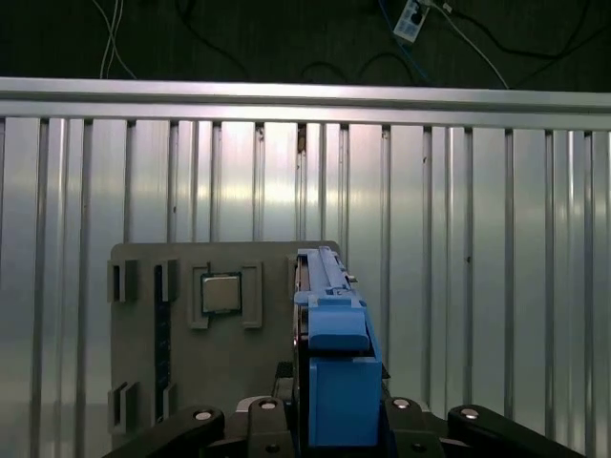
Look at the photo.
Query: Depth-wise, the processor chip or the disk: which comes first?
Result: the disk
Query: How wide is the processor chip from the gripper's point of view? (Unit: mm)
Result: 32 millimeters or so.
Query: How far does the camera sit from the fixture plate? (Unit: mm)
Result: 342 millimeters, roughly.
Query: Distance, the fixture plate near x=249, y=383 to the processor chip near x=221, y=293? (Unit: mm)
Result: It's about 86 millimeters.
